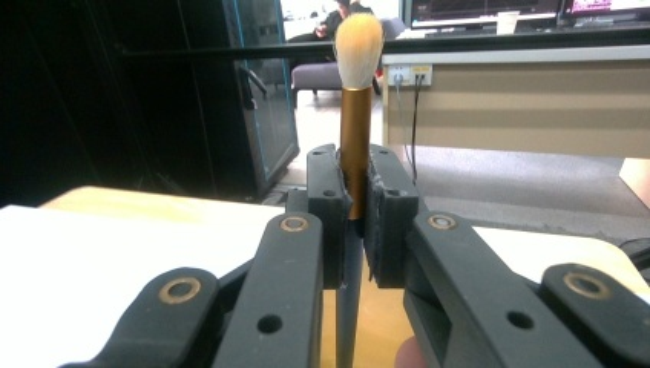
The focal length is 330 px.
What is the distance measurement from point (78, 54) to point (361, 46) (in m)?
1.514

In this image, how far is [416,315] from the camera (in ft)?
0.256

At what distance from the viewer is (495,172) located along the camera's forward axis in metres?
1.976

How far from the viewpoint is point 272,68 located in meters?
1.787

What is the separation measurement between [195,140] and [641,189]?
2.119 meters

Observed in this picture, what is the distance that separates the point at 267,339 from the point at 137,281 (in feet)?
1.145

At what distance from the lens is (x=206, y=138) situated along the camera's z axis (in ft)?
4.567

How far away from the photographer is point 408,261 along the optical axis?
0.272 feet

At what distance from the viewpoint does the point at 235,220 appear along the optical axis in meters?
0.451

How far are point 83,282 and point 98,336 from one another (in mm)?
87

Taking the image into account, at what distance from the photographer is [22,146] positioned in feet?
3.519

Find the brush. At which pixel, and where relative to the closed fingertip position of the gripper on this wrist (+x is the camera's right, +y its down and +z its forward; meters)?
(357, 46), offset (0.000, -0.043, -0.024)

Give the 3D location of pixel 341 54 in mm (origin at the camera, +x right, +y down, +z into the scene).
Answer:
(5, -36, 92)

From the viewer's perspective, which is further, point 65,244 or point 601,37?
point 601,37

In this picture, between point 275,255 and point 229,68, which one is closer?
point 275,255

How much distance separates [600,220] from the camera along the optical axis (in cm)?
150.3

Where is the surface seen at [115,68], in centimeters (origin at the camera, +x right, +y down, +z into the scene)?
(-79.7, -44.1, 126.3)

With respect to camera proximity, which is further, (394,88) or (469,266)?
(394,88)
